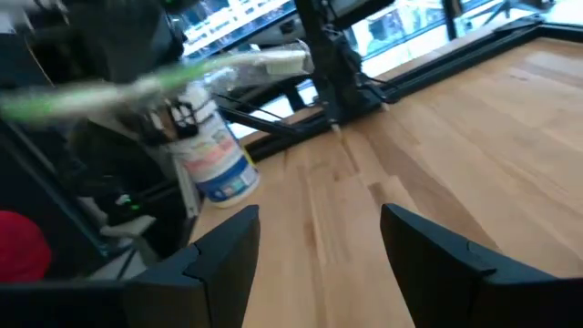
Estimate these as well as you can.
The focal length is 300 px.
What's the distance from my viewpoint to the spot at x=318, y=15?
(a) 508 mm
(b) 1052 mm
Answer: (a) 508 mm
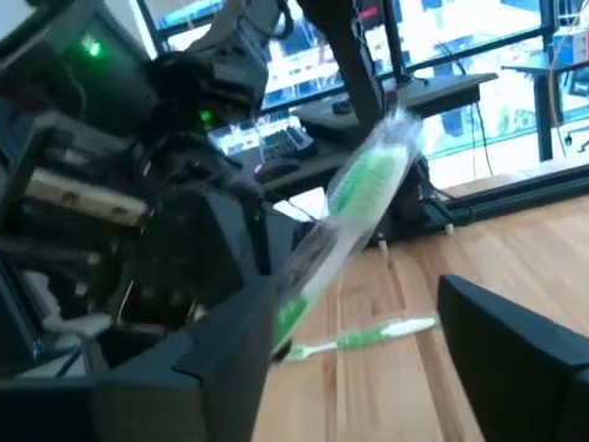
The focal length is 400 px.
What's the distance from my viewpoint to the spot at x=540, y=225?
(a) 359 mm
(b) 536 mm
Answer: (b) 536 mm
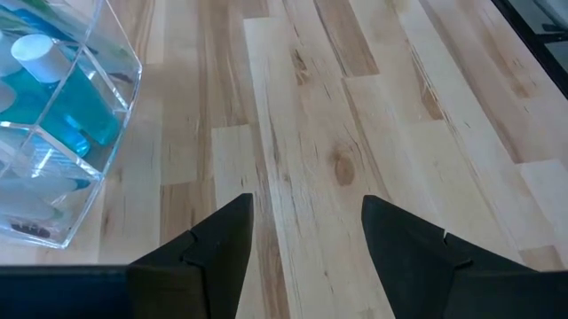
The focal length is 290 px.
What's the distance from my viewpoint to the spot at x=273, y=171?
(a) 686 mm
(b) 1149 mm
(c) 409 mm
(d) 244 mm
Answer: (d) 244 mm
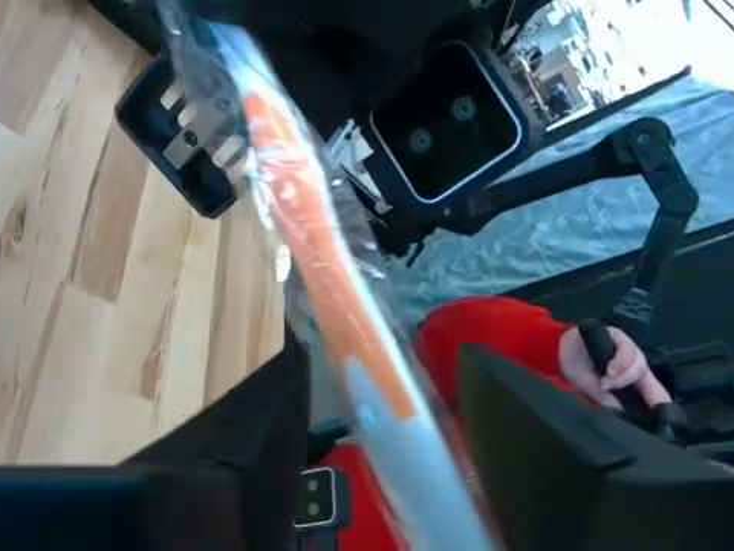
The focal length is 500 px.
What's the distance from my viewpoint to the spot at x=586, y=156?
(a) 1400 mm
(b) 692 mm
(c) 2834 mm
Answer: (b) 692 mm
